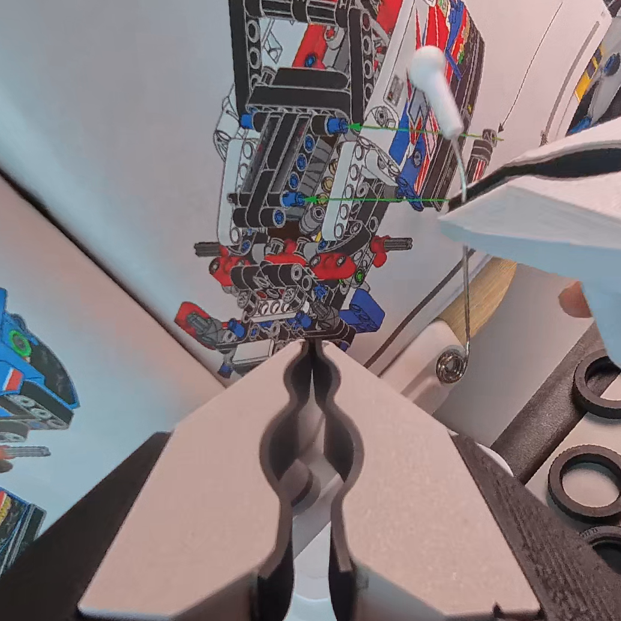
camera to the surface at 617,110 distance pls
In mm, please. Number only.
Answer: 353
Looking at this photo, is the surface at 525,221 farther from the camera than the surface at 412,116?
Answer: Nope.
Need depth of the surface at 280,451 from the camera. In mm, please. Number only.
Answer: 99
